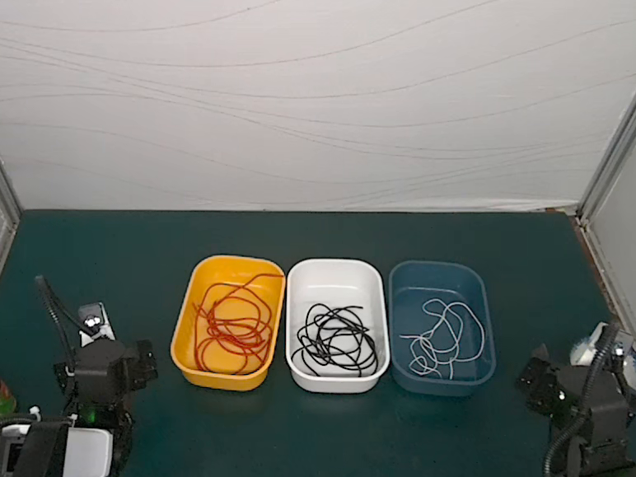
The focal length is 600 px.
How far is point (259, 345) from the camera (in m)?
1.014
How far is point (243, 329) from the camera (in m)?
1.048
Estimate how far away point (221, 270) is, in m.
1.068
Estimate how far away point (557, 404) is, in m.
0.641
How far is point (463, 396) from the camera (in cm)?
97.4
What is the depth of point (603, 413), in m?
0.600
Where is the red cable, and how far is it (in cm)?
(236, 327), 105.6 cm
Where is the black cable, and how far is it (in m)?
(331, 336), 1.024 m
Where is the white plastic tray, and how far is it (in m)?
(338, 309), 1.068 m
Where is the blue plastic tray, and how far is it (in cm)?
(442, 321), 104.3 cm
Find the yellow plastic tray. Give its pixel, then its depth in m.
(226, 325), 1.016 m
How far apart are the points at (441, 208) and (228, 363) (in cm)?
58.7
